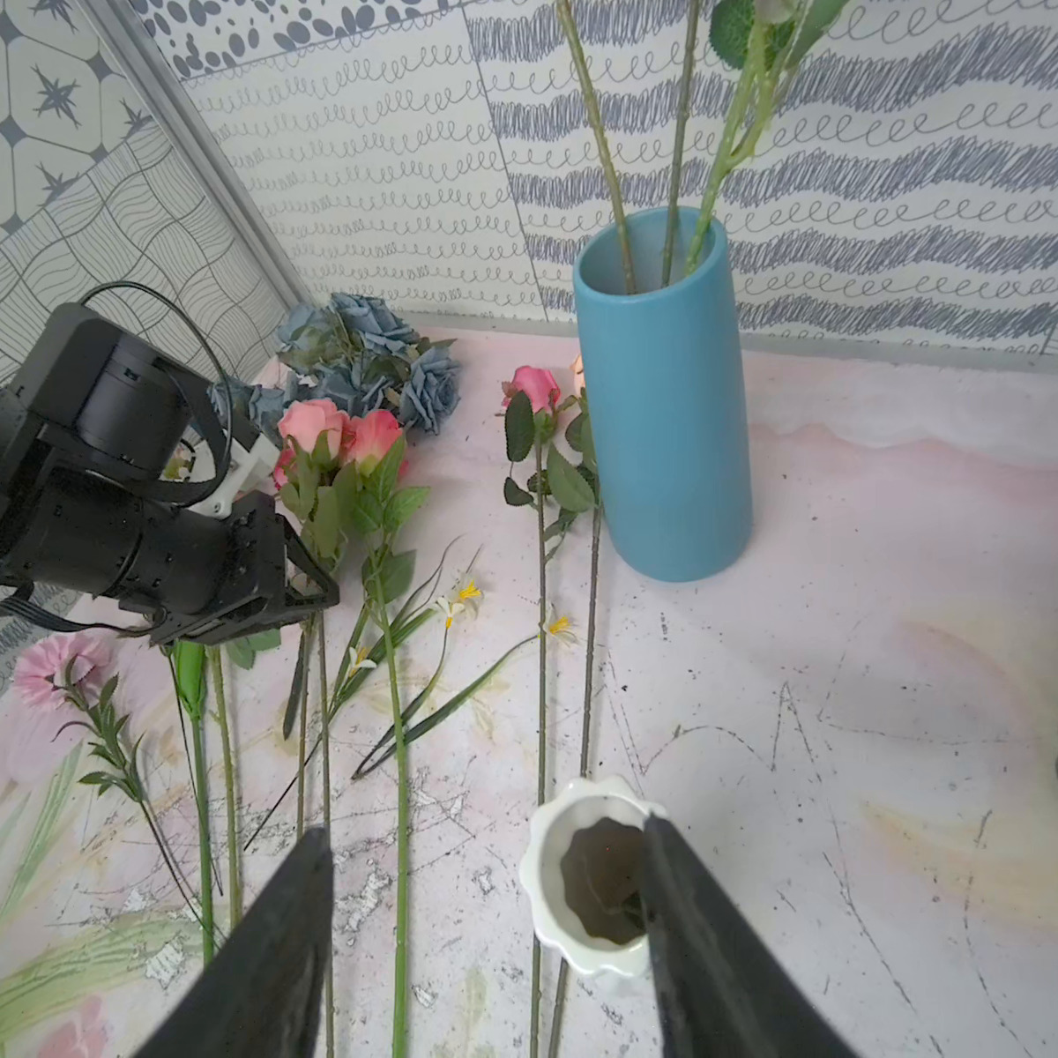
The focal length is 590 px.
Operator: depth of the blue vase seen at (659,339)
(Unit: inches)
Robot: 10.7
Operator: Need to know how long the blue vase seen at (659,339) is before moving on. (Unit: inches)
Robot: 8.4
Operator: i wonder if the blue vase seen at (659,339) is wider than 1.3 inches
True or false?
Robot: True.
